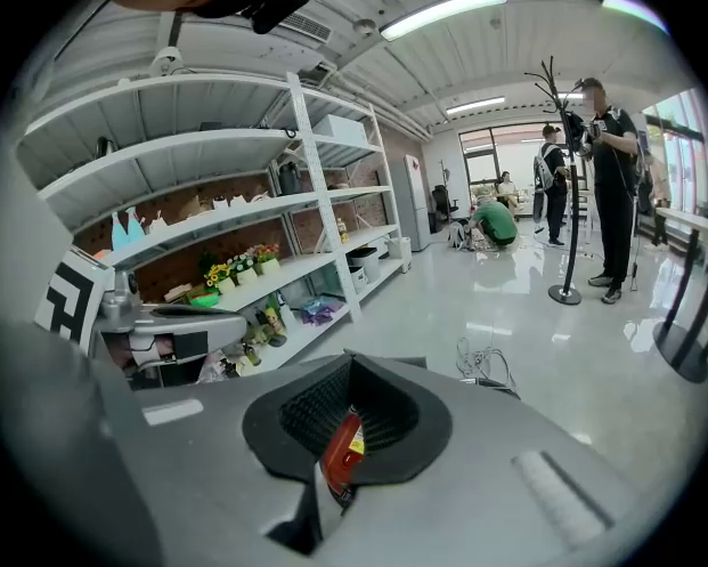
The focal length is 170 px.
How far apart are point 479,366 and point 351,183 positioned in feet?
7.02

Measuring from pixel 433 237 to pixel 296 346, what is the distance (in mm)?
3258

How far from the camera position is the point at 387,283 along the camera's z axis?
1842 mm

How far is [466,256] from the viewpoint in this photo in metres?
2.00

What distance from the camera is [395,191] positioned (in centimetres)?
228.8

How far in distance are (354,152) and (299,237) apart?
98.8 cm

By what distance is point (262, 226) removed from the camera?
131.1 cm

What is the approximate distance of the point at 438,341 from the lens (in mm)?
947

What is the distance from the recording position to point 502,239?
1.67 meters

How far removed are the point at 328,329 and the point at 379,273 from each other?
652mm

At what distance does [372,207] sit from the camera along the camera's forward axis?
2.42 m

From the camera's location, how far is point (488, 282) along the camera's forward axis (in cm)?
133.9

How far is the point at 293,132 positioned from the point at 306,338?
1.24m

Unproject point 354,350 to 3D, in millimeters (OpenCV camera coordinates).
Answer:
(0, 428, 1057)

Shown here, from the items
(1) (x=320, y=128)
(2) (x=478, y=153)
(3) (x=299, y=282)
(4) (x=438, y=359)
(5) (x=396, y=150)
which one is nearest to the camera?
(4) (x=438, y=359)

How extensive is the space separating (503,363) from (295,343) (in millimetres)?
1141

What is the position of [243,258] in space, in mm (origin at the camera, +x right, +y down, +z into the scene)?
(-637, -139, 884)

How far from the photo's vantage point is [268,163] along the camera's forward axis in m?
1.07

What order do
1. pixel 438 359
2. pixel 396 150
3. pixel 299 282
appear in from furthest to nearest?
pixel 396 150, pixel 299 282, pixel 438 359

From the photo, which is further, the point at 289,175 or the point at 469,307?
the point at 469,307

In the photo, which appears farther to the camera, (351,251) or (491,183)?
(491,183)

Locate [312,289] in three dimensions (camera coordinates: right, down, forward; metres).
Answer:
(-0.408, 0.058, 1.682)

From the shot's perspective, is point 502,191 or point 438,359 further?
point 502,191
